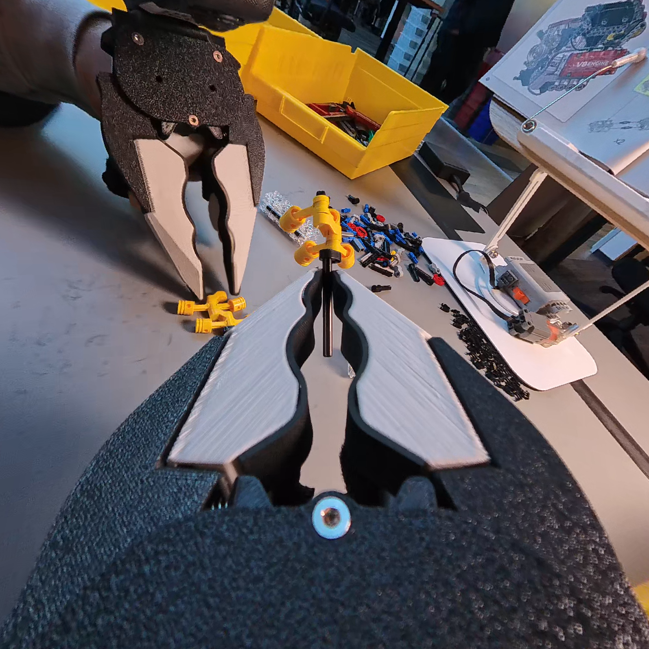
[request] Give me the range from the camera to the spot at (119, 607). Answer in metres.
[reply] 0.045 metres
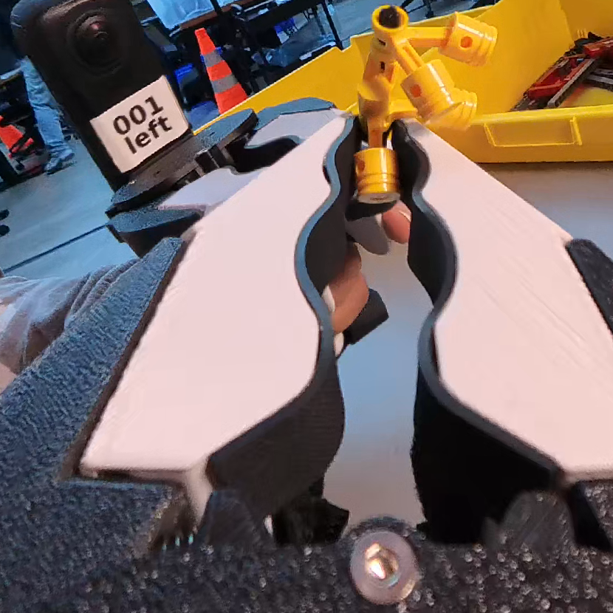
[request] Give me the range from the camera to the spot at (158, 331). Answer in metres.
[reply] 0.085 metres
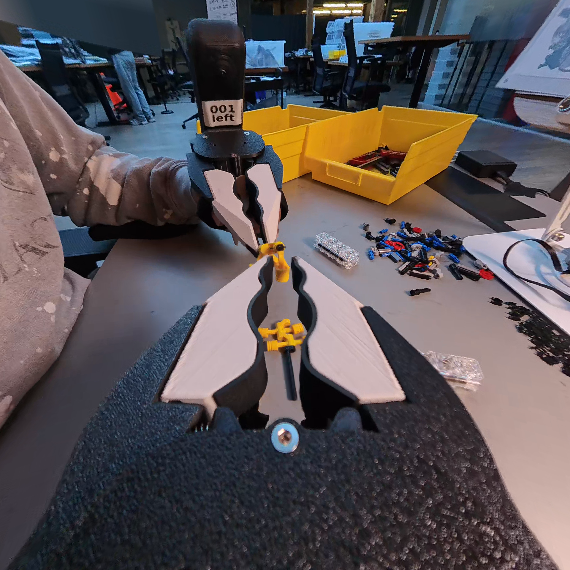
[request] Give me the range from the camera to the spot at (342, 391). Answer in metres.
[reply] 0.065 metres
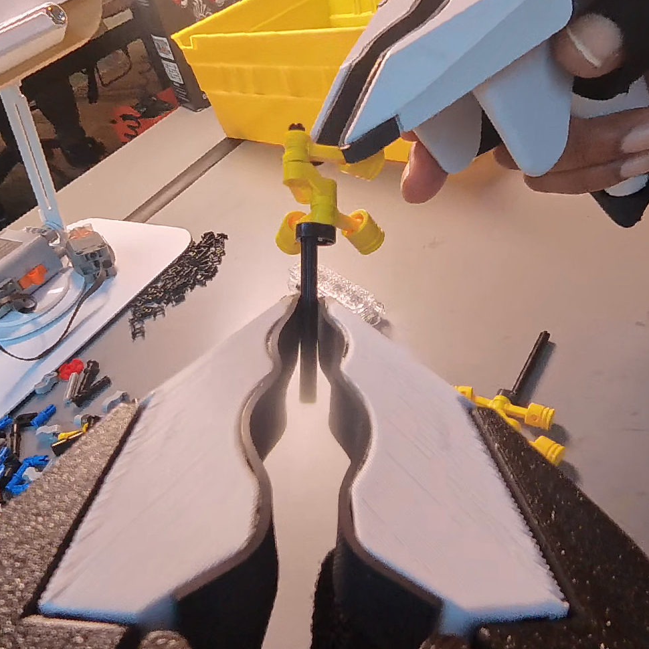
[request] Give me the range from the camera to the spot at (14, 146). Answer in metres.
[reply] 2.537 metres
